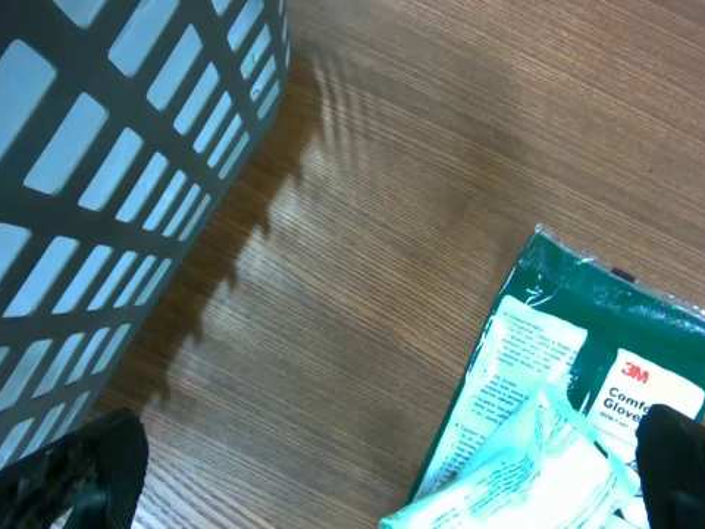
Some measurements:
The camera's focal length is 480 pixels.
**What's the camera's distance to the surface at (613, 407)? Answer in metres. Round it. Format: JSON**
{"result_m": 0.25}

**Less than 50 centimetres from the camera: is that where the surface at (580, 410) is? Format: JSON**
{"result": true}

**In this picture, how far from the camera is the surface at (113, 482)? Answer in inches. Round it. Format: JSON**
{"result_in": 3}

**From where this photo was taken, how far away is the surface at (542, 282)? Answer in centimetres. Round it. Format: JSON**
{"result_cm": 27}

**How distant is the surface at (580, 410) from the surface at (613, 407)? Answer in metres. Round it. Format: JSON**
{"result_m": 0.02}

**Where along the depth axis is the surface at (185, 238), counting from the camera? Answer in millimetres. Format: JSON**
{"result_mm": 242}

